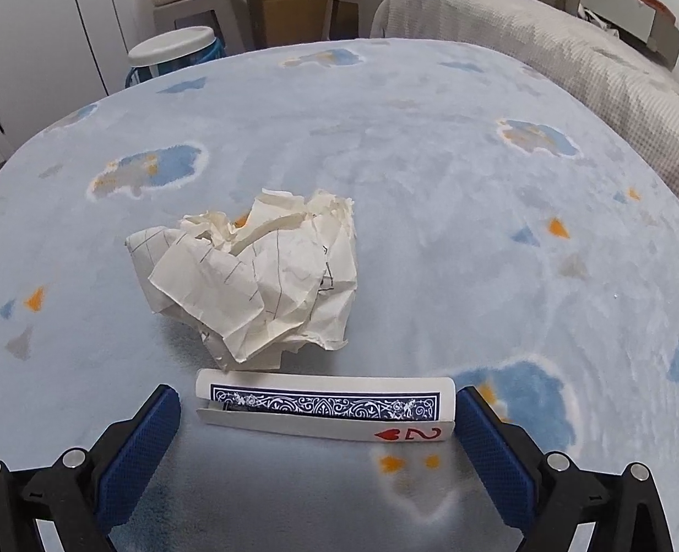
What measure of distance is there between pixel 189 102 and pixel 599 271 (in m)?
0.328

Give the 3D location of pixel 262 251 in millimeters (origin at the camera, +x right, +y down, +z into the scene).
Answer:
(-22, -7, 93)

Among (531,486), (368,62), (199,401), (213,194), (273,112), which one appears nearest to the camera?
(531,486)

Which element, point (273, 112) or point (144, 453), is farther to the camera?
point (273, 112)

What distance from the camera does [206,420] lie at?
0.335 ft

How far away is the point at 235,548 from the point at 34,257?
0.201 m

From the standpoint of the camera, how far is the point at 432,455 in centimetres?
10.1

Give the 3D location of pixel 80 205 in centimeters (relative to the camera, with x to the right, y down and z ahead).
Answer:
(-17.0, -5.0, 17.3)

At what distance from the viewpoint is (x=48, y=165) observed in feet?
0.690

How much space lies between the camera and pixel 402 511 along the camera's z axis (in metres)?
0.089

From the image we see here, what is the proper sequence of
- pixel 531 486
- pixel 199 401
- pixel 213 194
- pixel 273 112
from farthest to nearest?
pixel 273 112 → pixel 213 194 → pixel 199 401 → pixel 531 486

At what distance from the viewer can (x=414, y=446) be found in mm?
103

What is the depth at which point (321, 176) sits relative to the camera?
0.592 ft

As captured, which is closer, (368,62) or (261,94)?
(261,94)

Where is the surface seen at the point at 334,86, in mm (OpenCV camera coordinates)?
(-2, -160, 254)

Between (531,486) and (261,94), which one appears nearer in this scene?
(531,486)

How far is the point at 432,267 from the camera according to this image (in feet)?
0.479

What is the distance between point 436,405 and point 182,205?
6.19 inches

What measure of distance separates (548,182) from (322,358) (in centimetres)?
18.8

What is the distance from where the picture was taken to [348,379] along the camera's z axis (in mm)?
102

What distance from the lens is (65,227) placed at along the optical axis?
16.2cm

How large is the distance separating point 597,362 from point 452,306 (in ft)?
0.258

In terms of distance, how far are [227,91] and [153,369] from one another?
0.808 feet
